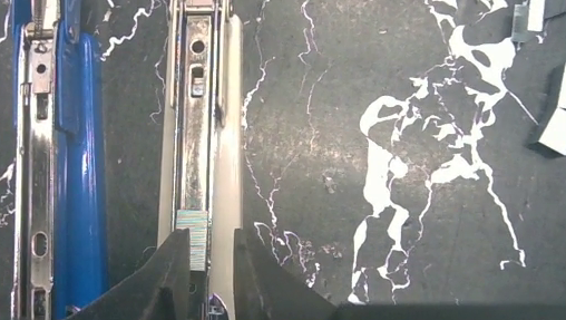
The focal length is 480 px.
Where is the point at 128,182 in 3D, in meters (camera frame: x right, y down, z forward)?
(-0.069, 0.010, 0.209)

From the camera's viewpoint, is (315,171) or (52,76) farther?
(315,171)

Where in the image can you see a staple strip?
(193, 236)

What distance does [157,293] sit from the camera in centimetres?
9.0

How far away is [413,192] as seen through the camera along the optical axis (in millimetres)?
214

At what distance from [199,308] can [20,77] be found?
4.62 inches

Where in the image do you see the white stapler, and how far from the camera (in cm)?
(197, 100), 18.8 cm

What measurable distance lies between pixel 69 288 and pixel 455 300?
0.160m

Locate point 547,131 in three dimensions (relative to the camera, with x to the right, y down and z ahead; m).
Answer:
(0.106, -0.012, 0.211)

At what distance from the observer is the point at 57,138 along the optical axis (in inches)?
7.26

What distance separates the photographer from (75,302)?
0.623 feet

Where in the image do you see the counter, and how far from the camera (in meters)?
(413, 34), 0.221 meters

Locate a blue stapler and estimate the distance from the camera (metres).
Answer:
[78,123], 0.199 metres

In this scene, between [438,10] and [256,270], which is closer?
[256,270]

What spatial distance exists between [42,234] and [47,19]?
0.291 ft

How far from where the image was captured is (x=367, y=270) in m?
0.209

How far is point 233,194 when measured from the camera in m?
0.206

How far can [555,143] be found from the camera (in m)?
0.211

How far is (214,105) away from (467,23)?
0.117 m

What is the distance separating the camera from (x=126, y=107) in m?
0.212

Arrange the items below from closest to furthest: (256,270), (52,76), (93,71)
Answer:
(256,270) → (52,76) → (93,71)
